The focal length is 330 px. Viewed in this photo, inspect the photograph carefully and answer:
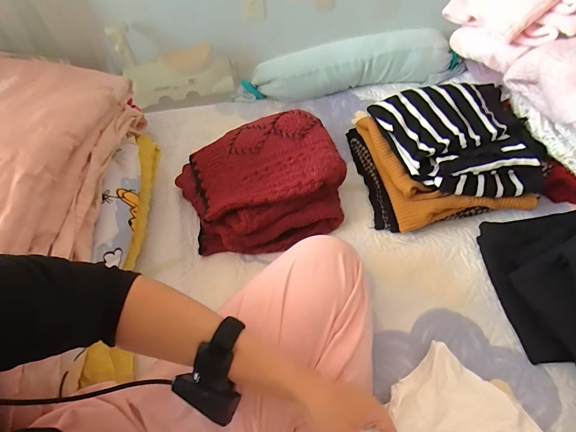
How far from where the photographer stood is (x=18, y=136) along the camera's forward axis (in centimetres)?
45.9

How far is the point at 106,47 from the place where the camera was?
2.432 feet

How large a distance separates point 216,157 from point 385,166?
32.0 centimetres

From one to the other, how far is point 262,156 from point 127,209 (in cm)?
25.0

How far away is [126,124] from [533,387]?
79.4 centimetres

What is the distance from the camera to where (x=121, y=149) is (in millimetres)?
637

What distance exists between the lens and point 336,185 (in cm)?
57.0

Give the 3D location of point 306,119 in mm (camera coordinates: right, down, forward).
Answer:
(36, -185, 629)

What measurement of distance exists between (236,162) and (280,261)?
0.252m

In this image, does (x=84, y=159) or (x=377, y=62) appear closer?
(x=84, y=159)

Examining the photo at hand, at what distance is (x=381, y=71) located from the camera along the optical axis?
2.559ft

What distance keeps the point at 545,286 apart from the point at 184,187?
61.4 centimetres

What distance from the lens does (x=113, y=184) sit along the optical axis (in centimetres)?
56.0

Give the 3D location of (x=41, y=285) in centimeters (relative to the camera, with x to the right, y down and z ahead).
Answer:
(-19.9, 5.6, 26.6)

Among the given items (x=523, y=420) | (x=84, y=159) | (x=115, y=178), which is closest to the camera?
(x=523, y=420)

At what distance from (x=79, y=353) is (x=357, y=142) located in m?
0.590

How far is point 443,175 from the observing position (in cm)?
53.3

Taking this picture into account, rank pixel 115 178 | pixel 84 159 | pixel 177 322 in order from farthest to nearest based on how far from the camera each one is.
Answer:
pixel 115 178 > pixel 84 159 > pixel 177 322

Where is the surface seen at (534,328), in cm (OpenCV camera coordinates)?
(35.0, 16.0, 46.7)

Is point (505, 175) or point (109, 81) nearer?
point (505, 175)

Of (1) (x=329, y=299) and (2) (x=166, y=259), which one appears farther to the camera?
(2) (x=166, y=259)

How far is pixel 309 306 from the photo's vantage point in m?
0.399

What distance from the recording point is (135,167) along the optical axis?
2.023 feet
